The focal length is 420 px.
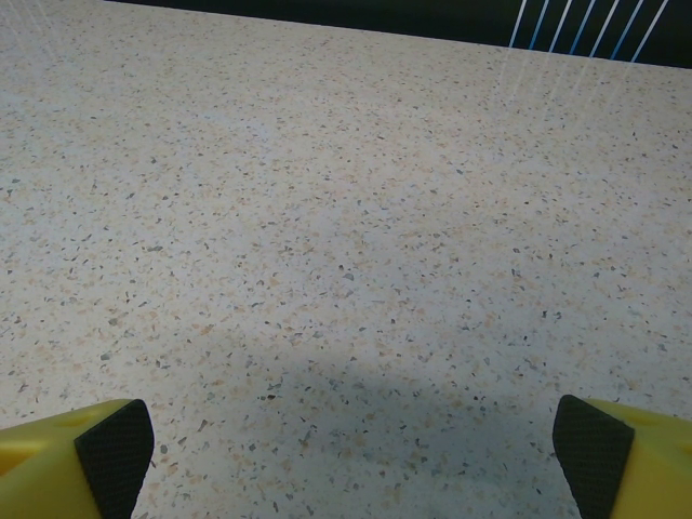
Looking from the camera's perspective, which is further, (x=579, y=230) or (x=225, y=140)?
(x=225, y=140)

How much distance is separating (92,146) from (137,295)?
0.429 ft

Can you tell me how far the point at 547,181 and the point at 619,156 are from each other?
6.2 centimetres

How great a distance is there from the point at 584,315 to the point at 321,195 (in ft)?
0.494

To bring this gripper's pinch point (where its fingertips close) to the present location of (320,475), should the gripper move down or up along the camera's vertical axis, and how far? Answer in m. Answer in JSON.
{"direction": "down", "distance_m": 0.043}

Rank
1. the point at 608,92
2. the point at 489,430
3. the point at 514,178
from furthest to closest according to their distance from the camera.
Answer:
the point at 608,92
the point at 514,178
the point at 489,430

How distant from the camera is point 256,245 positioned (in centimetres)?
22.2

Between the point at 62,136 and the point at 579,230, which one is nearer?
the point at 579,230

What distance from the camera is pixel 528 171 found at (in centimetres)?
26.6

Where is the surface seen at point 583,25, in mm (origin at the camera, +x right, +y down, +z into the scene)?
(209, -211, 371)

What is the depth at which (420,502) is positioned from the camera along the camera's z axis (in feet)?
0.491

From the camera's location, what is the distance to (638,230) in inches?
9.28

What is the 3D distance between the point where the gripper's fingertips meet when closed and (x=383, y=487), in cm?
7.6

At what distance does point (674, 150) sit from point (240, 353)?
0.308 metres

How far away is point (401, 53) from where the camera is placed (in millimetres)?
358

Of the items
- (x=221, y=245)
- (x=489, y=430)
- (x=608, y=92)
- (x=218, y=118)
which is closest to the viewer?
(x=489, y=430)

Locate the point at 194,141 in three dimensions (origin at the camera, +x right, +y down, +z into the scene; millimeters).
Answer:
(-100, -80, 276)

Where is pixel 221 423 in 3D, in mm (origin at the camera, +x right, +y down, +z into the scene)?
(-50, 62, 165)

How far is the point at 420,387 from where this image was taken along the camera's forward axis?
17.6cm

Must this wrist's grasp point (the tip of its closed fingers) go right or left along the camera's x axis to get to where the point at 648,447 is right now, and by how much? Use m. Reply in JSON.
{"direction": "right", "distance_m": 0.046}

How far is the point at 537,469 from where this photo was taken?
6.20 inches

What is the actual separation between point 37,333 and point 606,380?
0.250 m

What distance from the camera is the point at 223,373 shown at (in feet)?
0.583

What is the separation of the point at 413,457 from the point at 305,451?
0.041m

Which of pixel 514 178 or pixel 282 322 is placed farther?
pixel 514 178

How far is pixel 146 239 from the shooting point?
0.222 meters

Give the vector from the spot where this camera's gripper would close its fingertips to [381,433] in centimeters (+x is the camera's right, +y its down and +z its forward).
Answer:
(1.2, 3.1, 7.1)
